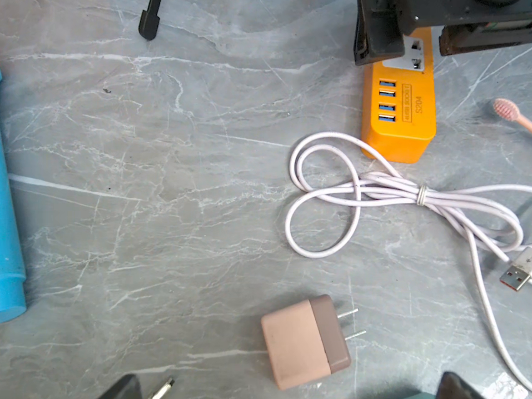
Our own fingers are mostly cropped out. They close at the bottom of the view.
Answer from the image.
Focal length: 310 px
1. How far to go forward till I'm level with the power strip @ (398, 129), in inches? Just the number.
6.5
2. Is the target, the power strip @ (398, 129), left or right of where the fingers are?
right
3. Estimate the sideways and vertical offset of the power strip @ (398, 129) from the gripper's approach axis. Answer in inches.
right 3.1, up 1.5
